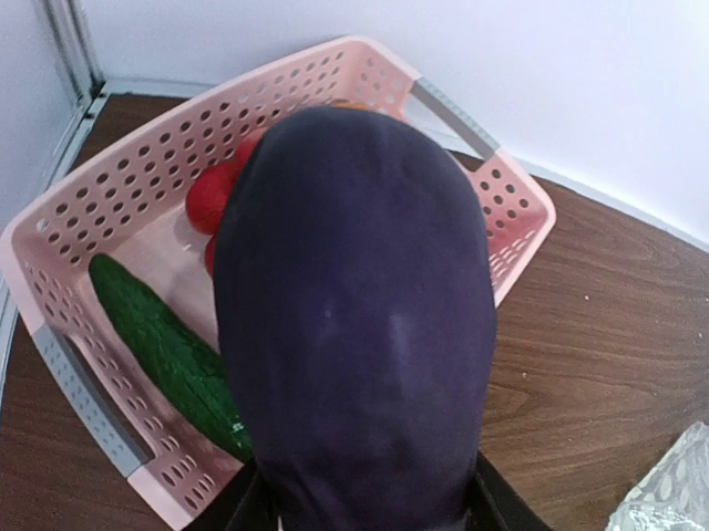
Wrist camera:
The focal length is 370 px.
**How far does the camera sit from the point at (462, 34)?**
26.0 cm.

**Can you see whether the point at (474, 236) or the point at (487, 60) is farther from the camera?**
The point at (487, 60).

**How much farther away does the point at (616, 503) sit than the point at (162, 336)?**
8.3 cm.

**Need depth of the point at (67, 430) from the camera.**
17.7 cm.

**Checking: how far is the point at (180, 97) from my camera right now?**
28.9 cm.

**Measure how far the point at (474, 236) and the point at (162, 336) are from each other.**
17.2 cm.

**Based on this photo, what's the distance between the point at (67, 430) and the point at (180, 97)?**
29.0 cm.

